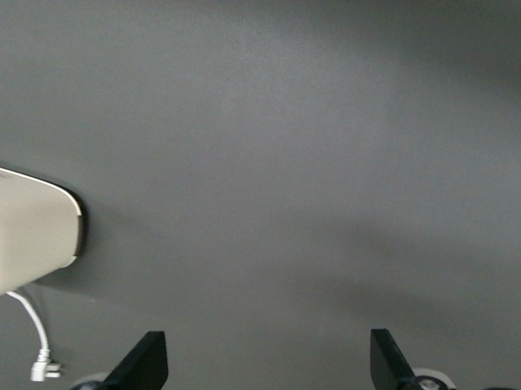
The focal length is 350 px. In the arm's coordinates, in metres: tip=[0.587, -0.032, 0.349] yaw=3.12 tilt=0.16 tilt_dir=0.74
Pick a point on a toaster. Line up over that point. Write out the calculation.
Toaster: at (36, 236)
Where the gripper would land: (313, 215)
Error right in the image: about -0.358 m
Error up in the image: about -0.013 m
Image right, in the arm's axes = (cos(yaw), sin(yaw)) = (cos(3.12), sin(3.12)) = (-1.000, 0.022)
Image up, in the arm's axes = (-sin(yaw), cos(yaw)) = (-0.022, -1.000)
Move = error right * image right + error up * image up = -0.358 * (-1.000, 0.022) + (-0.013) * (-0.022, -1.000) = (0.358, 0.005) m
Target = tip + move = (0.587, -0.032) + (0.358, 0.005) = (0.945, -0.027) m
Distance to move = sqrt(0.358^2 + 0.005^2) = 0.358 m
Lined up before the move (within 0.02 m)? 0.358 >= 0.02, so no
